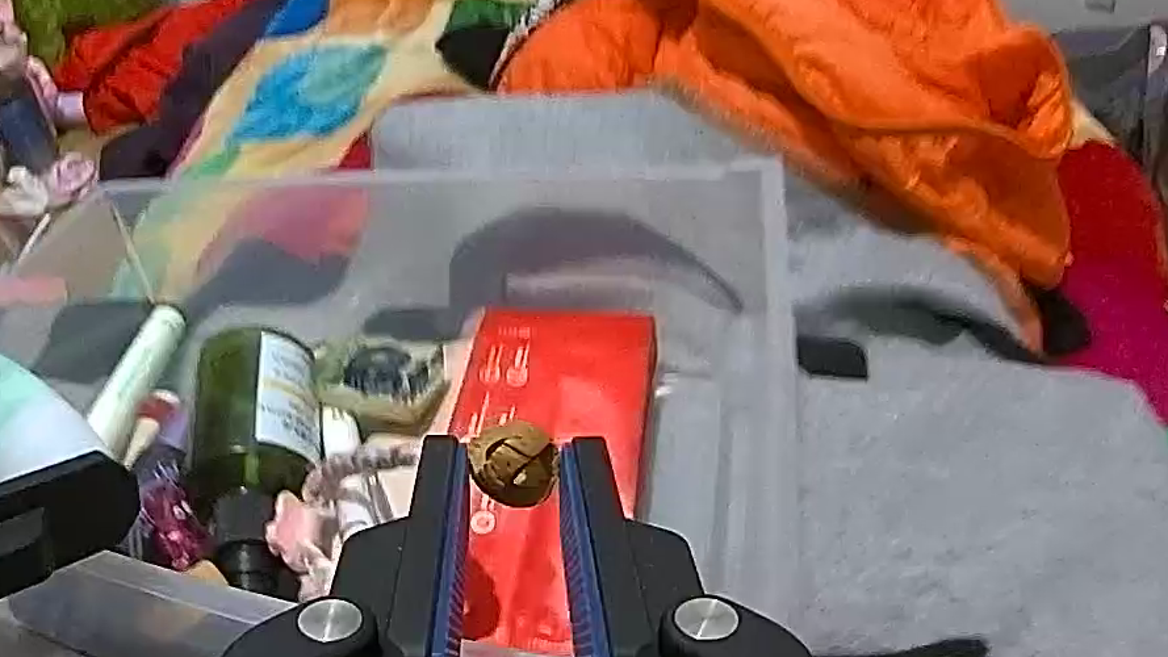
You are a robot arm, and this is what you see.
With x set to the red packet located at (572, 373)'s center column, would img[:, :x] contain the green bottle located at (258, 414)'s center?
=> yes
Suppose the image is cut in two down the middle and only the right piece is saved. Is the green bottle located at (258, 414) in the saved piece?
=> no
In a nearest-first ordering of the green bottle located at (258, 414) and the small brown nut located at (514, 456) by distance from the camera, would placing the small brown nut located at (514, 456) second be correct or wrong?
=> wrong
